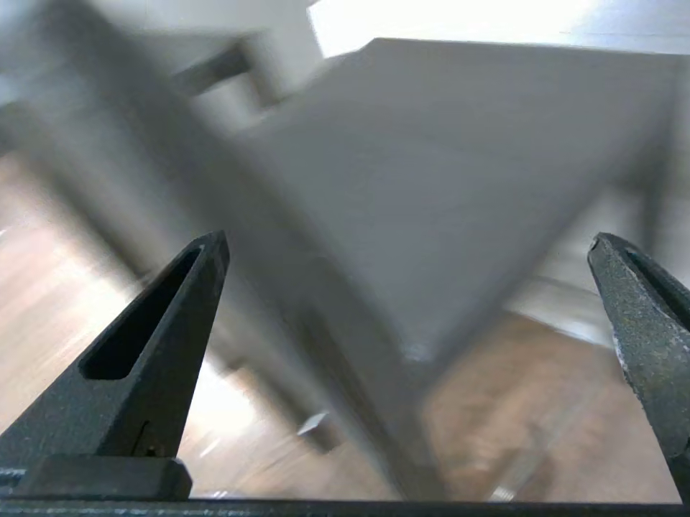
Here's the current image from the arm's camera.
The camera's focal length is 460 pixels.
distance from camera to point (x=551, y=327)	33.8 inches
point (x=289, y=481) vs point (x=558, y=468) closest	point (x=558, y=468)
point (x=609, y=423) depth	27.9 inches
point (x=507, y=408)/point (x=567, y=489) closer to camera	point (x=567, y=489)
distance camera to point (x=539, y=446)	28.5 inches
